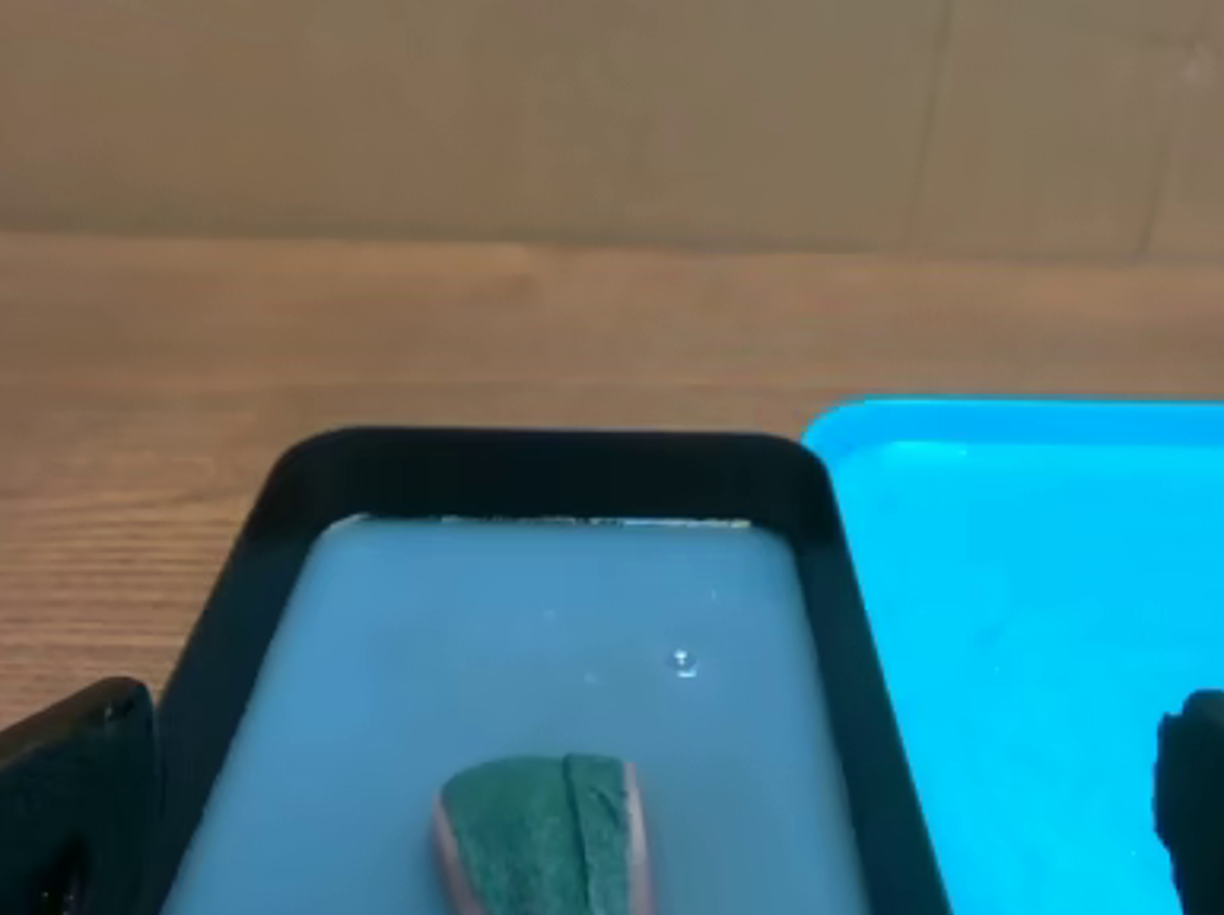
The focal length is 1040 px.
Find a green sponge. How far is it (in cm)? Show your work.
Pixel: (538, 814)
Edges: (440, 848), (643, 848)
Size in pixels = 643 - 440 = 203 px
Real size ≈ 4.9 cm
Depth = focal length * real size / size in pixels = 1040 * 4.9 / 203 = 25.1 cm
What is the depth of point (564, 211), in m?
0.619
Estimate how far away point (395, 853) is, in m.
0.261
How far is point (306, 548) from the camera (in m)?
0.355
